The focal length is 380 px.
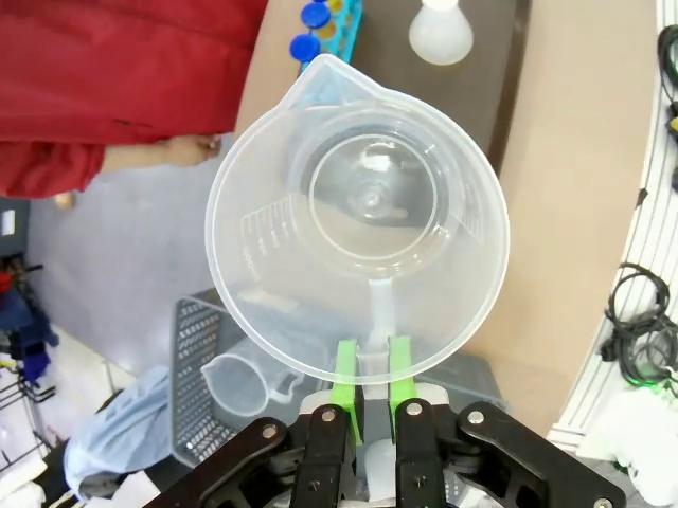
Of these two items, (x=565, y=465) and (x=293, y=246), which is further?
(x=293, y=246)

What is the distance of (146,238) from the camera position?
173.3 cm

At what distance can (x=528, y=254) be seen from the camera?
48.1 cm

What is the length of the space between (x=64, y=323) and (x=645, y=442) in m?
2.890

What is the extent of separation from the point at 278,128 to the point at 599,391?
780 millimetres

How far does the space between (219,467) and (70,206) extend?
2367 millimetres

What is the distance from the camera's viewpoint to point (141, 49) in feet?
1.373

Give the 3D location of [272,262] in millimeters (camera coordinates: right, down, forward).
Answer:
(-27, 1, 149)

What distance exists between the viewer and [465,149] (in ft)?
0.334

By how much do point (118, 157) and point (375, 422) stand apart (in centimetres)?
60.6

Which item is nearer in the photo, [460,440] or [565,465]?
[565,465]

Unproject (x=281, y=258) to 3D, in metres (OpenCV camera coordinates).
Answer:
(-0.025, -0.001, 0.156)

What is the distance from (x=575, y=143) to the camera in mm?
435

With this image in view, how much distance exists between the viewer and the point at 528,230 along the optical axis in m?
0.475

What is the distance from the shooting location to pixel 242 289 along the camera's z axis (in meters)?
0.128

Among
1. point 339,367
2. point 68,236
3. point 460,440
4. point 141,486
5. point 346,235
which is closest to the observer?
point 460,440

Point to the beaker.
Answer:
[354, 233]

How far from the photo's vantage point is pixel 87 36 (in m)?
0.335
